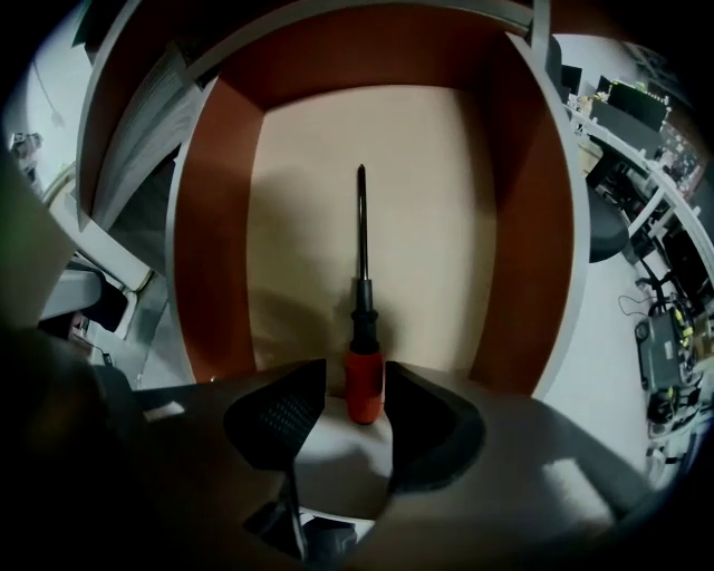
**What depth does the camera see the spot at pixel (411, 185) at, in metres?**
It's roughly 0.087 m from the lens.

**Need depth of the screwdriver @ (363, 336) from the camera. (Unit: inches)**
Roughly 4.0 in.

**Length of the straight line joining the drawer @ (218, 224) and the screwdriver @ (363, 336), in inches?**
About 4.6 in, straight-line.

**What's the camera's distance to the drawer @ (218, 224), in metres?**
Approximately 0.087 m.

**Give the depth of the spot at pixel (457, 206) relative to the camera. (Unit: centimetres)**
8.5 cm or so.

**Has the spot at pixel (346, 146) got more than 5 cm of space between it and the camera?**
Yes.

